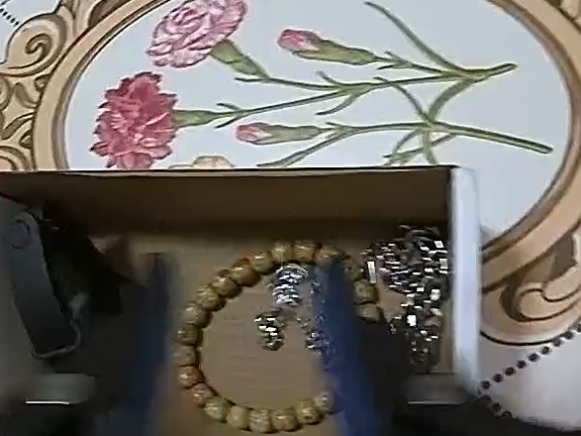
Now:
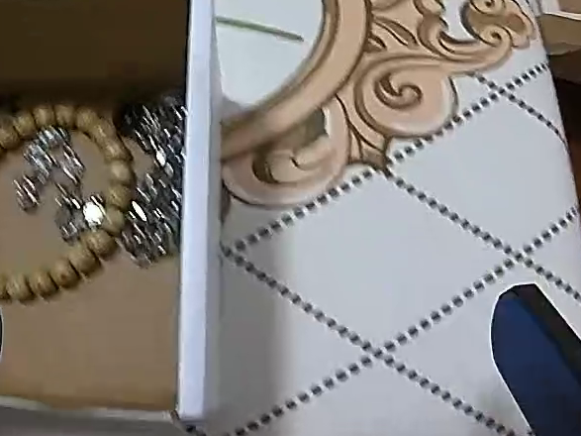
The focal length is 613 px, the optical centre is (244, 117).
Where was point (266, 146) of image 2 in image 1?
[516, 277]
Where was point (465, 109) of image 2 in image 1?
out of view
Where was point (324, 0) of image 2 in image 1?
[571, 99]
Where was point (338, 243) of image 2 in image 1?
out of view
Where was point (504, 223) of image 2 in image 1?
out of view
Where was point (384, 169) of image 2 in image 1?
out of view
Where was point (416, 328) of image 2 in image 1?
out of view
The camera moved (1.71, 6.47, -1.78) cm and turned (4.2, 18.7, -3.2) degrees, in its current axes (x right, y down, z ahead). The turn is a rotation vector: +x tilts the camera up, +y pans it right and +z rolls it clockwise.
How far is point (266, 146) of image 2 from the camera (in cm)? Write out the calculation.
Match in image 1: (516, 277)
Lens distortion: too large to triangulate
Depth ~ 23.0 cm
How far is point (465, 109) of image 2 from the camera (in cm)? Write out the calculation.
Match in image 1: out of view, so can't triangulate
Depth ~ 23.4 cm
